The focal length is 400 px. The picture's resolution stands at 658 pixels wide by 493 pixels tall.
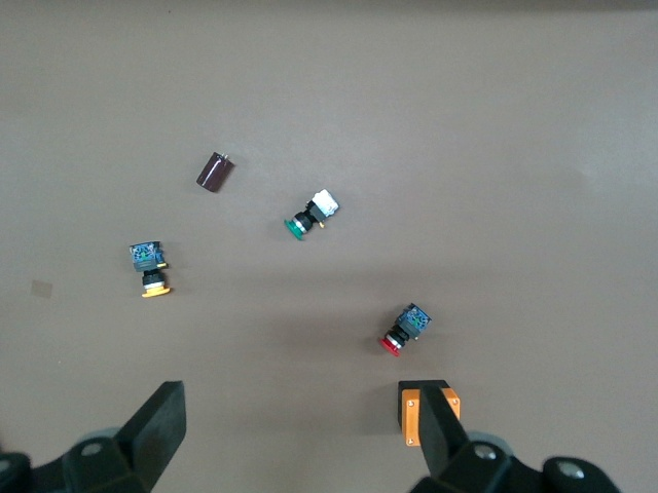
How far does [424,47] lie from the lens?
1.882 feet

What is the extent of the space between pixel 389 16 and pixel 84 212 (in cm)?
52.9

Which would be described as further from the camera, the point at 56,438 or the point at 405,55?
the point at 56,438

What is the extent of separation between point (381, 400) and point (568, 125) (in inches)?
19.95

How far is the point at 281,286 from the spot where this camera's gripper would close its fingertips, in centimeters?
44.6

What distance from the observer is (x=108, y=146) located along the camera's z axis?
576mm

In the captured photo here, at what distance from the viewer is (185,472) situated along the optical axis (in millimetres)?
632

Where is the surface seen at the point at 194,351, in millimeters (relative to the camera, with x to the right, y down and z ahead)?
(-211, 160, 612)

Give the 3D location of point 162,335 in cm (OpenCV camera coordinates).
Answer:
(-25.9, 13.4, 60.8)

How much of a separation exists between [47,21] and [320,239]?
0.493 m

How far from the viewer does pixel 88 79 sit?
56.6 centimetres

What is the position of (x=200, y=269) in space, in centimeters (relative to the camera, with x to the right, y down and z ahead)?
(-19.7, 3.2, 59.9)

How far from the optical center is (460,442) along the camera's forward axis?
0.375 ft

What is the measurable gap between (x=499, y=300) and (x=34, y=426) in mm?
753

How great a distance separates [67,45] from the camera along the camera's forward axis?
560 millimetres

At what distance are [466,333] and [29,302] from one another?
0.671 metres

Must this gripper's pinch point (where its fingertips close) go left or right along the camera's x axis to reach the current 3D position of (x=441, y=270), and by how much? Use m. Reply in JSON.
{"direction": "right", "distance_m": 0.179}

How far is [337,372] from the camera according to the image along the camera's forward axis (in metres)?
0.621

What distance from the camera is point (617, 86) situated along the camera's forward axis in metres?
0.587

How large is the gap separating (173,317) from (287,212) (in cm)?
23.9

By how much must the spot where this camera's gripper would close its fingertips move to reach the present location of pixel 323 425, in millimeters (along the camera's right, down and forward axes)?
(-2, 223, 466)

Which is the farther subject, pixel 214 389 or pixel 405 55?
pixel 214 389

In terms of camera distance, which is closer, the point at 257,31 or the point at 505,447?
the point at 257,31

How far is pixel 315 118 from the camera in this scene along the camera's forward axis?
0.580 meters

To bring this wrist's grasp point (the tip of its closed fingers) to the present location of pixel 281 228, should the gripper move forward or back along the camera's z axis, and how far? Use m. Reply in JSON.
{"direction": "forward", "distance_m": 0.432}
